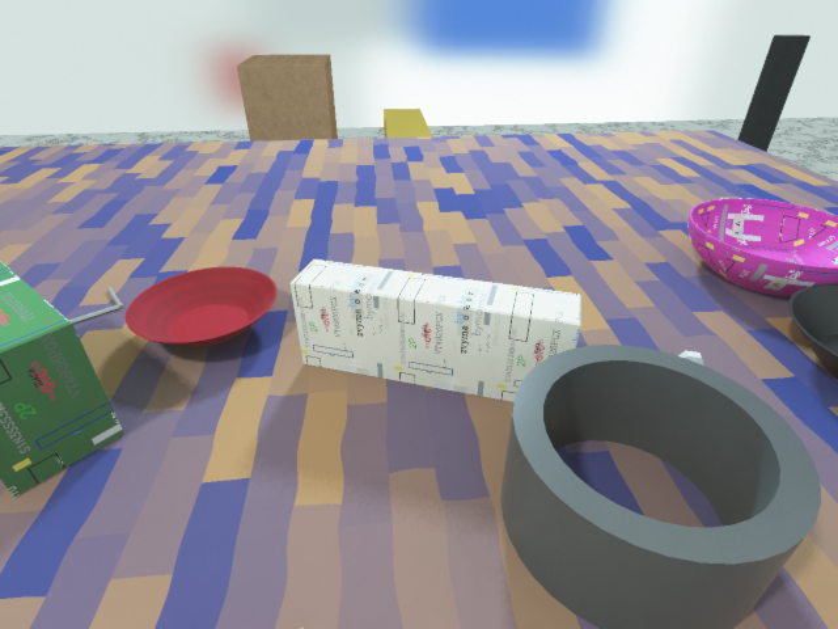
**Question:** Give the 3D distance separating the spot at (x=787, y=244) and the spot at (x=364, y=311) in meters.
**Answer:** 0.35

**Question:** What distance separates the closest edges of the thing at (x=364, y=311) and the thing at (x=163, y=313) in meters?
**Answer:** 0.03

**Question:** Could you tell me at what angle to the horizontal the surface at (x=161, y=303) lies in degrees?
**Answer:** 41

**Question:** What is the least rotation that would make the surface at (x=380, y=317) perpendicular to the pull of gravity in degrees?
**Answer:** 90

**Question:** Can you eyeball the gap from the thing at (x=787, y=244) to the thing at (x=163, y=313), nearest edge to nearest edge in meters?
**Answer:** 0.29

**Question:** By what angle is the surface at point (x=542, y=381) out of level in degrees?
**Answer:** 1

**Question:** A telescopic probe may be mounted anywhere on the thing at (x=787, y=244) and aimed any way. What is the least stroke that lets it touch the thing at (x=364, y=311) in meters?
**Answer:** 0.15

